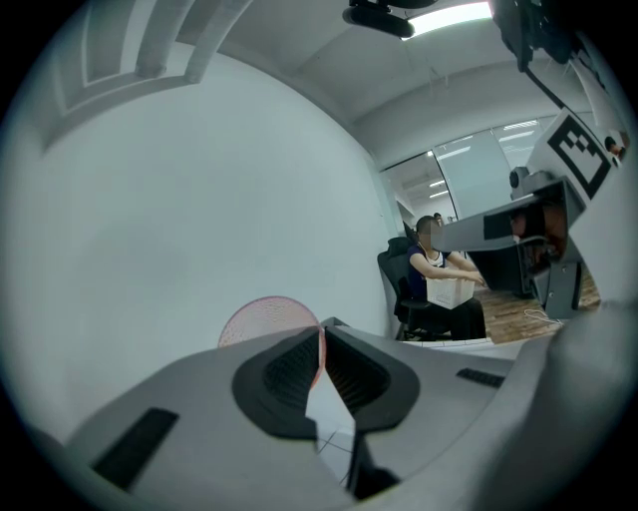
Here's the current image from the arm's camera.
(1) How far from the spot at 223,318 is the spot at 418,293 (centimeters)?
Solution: 126.6
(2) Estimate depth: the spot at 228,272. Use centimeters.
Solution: 38.3
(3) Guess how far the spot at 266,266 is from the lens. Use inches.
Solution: 18.8
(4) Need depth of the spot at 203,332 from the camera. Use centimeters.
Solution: 29.8
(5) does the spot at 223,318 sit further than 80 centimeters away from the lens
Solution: no
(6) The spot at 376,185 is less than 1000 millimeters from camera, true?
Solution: no
